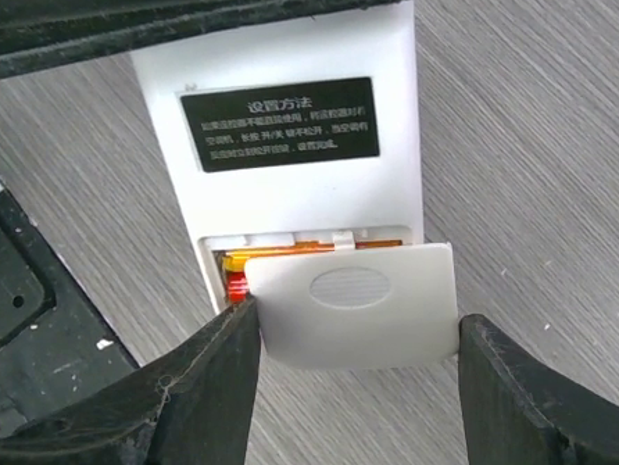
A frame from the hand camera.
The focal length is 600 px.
A ruler laid along the black label at column 304, row 122 would read about four centimetres.
The z-distance from the camera to the black label at column 304, row 122 is twelve centimetres.
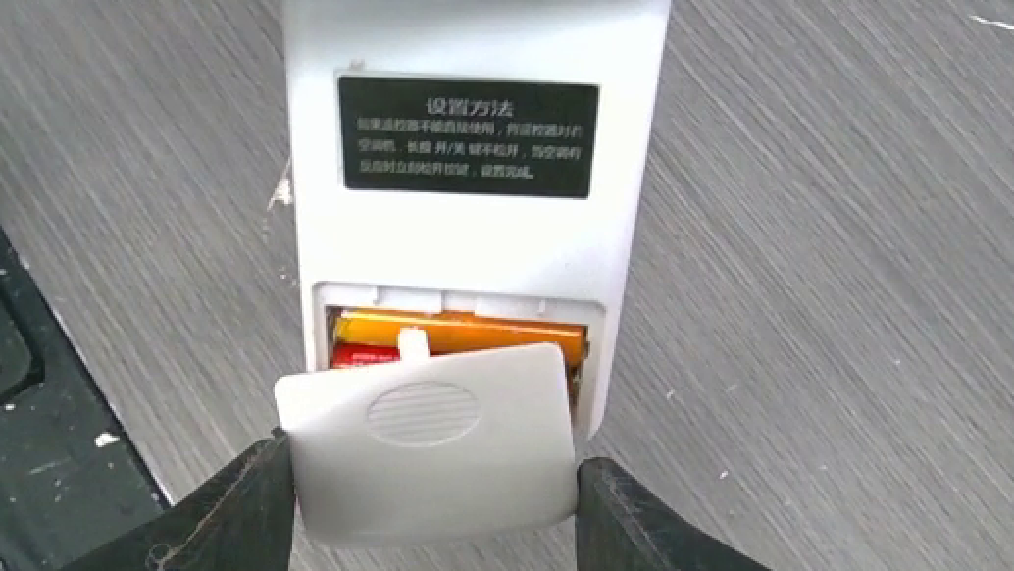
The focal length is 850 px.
The z-distance from the camera to the black label at column 438, row 136 is thirteen centimetres.
